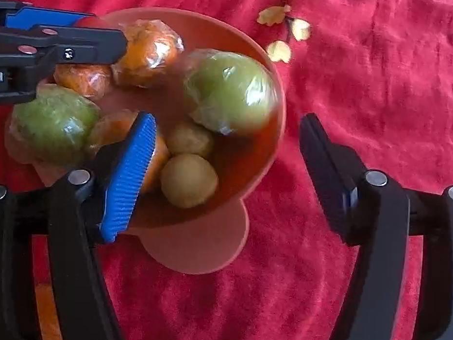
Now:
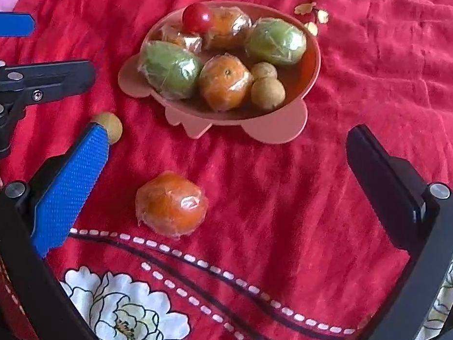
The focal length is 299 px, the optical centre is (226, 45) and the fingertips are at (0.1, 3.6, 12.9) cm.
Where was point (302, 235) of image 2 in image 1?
out of view
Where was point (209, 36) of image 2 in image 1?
[115, 70]
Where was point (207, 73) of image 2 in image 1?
[94, 142]
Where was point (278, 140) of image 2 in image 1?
[197, 270]
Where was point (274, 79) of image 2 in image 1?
[201, 158]
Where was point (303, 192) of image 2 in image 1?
out of view
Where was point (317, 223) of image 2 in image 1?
out of view
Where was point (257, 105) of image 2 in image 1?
[170, 201]
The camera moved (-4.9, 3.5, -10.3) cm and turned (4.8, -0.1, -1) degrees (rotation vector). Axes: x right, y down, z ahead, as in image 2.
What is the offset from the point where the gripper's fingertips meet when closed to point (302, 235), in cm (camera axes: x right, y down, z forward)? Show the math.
Match in image 1: out of view, so can't triangulate
Estimated depth ≈ 14.9 cm
Right of the camera ≈ 4.6 cm
Down from the camera ≈ 11.4 cm
Offset = (right, down, depth) − fingertips = (4.6, 11.4, 14.9) − (0.1, 3.6, 12.9) = (4.5, 7.8, 2.0) cm
Would closing now pinch that exact spot? no
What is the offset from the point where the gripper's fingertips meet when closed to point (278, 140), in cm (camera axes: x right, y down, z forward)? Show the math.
Match in image 1: (197, 270)
Lens distortion: too large to triangulate
Estimated depth ≈ 19.0 cm
Right of the camera ≈ 3.5 cm
Down from the camera ≈ 6.4 cm
Offset = (right, down, depth) − fingertips = (3.5, 6.4, 19.0) − (0.1, 3.6, 12.9) = (3.4, 2.8, 6.1) cm
Would closing now pinch that exact spot? no
